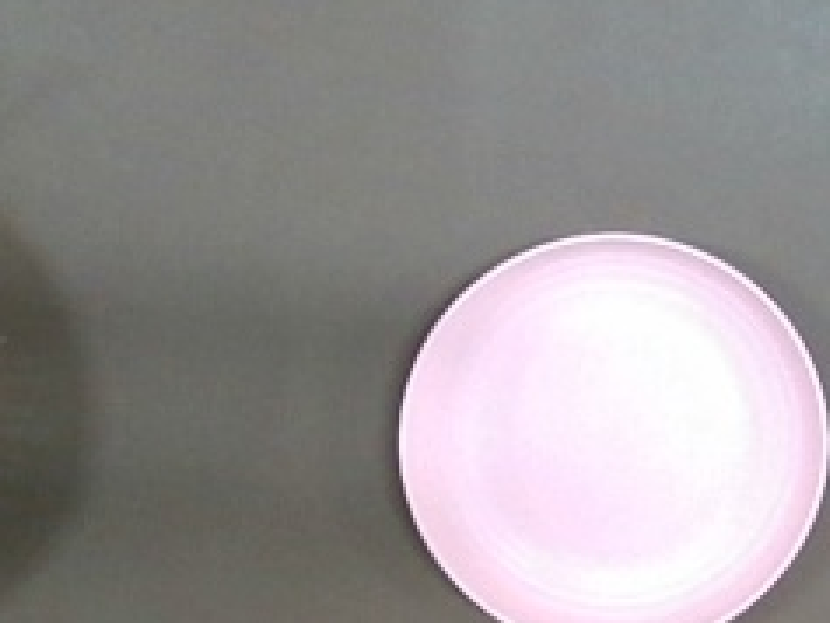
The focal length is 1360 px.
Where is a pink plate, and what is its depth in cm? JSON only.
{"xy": [614, 418], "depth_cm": 63.7}
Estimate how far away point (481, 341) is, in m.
0.625
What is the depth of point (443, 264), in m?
0.633
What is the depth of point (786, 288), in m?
0.632
